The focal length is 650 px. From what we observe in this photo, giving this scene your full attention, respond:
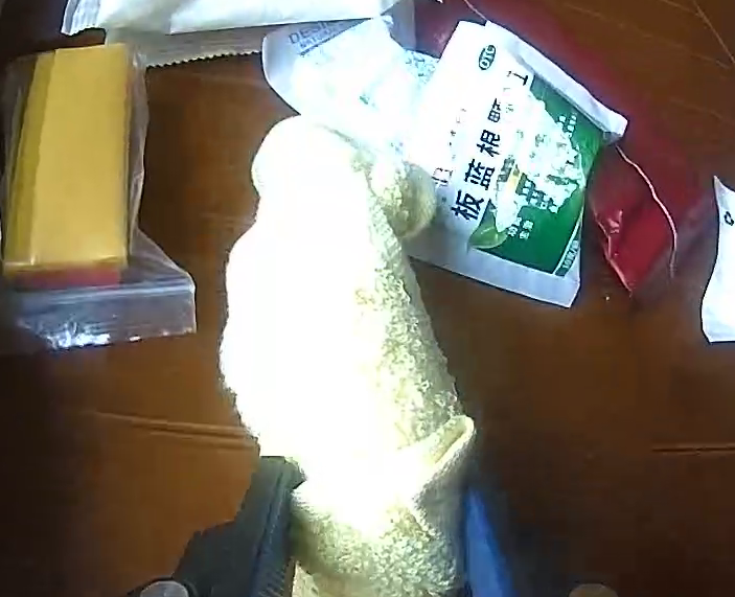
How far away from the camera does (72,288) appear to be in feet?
0.47

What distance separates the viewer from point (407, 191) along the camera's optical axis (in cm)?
15.1

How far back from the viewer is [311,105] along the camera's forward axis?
214mm

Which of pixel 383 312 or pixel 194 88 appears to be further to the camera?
pixel 194 88

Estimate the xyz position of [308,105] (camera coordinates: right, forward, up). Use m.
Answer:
(-0.020, 0.214, 0.066)

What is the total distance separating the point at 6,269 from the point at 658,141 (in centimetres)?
22.8

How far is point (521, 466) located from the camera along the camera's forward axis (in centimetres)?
16.9

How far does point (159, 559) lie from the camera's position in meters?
0.13

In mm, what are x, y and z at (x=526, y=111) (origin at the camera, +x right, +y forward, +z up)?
(50, 193, 59)

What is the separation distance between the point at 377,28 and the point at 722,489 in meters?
0.20

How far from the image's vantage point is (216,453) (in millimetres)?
149

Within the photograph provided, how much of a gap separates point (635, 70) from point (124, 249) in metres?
0.28

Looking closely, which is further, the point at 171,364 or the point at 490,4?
the point at 490,4

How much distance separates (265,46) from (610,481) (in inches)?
7.11

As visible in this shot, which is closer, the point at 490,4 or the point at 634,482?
the point at 634,482

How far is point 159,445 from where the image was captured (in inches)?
5.74

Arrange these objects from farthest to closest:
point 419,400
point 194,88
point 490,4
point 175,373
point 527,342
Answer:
point 490,4
point 194,88
point 527,342
point 175,373
point 419,400

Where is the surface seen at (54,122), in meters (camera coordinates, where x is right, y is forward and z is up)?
(-0.085, 0.157, 0.048)

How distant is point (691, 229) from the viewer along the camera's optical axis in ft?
0.71

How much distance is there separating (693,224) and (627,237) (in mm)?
35

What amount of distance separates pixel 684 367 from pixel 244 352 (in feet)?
0.51

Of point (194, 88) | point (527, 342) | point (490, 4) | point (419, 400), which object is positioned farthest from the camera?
point (490, 4)

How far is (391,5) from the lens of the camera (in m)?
0.21
